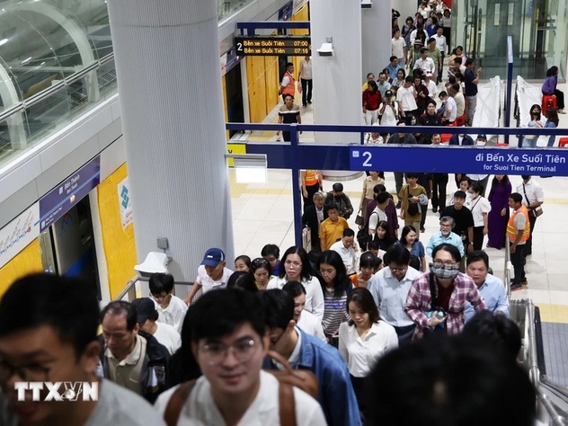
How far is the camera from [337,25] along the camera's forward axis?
53.3 ft

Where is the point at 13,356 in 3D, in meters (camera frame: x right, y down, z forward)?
(-0.70, 0.37, 2.27)

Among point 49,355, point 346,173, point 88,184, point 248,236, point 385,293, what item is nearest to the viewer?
point 49,355

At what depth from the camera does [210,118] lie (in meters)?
8.86

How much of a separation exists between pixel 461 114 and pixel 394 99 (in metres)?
2.15

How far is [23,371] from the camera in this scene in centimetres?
228

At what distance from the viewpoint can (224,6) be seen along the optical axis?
59.3 feet

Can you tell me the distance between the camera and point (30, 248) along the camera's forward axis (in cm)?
1005

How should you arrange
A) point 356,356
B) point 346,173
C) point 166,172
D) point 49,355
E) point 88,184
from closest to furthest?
point 49,355, point 356,356, point 166,172, point 88,184, point 346,173

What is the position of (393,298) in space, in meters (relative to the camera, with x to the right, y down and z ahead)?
(0.93, 0.73, 7.41)

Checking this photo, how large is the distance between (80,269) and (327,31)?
7.05m

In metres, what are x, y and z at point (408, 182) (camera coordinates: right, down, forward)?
(1.73, -0.42, 12.12)

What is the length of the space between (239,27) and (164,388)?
14752mm

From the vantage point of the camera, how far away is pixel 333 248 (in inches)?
397

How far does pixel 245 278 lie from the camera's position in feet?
22.4

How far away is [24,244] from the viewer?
989cm

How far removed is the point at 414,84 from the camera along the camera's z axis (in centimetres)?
1903

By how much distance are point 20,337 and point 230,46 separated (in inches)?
634

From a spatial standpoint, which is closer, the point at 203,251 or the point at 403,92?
the point at 203,251

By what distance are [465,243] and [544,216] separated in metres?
3.53

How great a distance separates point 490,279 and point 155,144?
3647 mm

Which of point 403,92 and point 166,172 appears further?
point 403,92

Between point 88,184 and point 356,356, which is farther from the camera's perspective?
point 88,184
